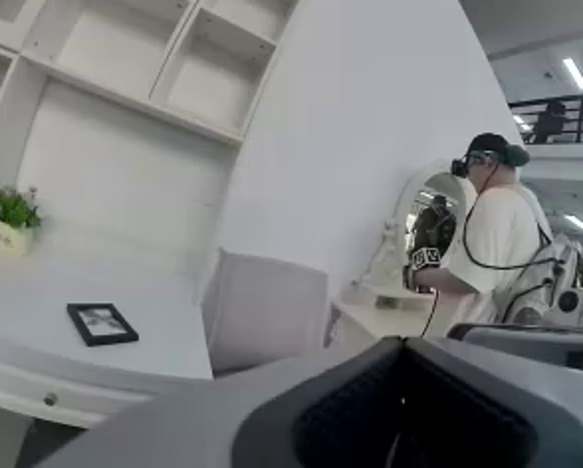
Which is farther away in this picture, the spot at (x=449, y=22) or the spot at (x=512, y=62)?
the spot at (x=512, y=62)

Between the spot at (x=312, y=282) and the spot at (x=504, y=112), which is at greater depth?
the spot at (x=504, y=112)

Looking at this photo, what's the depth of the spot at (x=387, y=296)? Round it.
approximately 1.3 meters

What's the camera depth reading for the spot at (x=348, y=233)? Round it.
approximately 1.4 meters

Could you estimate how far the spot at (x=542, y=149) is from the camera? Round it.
approximately 3.4 meters

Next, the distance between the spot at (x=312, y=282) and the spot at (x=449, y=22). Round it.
approximately 1.8 meters

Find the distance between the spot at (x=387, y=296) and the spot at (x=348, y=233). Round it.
approximately 0.4 meters

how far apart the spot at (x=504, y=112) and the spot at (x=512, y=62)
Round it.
approximately 3.4 meters

